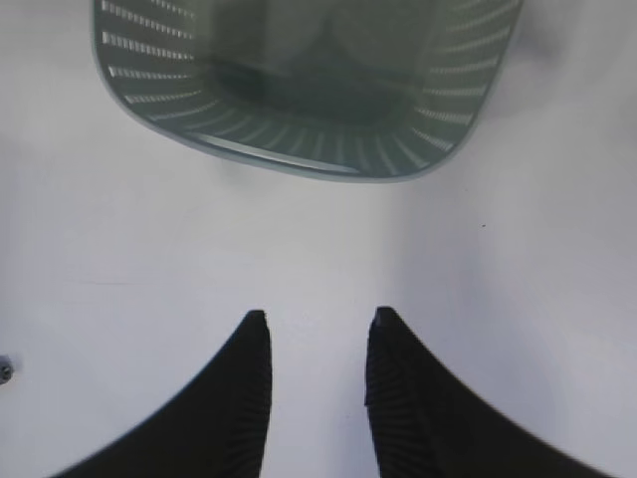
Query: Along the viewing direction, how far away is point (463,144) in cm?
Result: 18.2
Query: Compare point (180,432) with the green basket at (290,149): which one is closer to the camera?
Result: point (180,432)
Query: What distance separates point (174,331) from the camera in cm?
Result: 29.7
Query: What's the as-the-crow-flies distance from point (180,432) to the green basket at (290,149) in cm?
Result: 15.9
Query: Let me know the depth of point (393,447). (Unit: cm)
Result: 9.2
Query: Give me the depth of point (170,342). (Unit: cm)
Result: 29.8
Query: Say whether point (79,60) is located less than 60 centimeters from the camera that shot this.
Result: Yes.
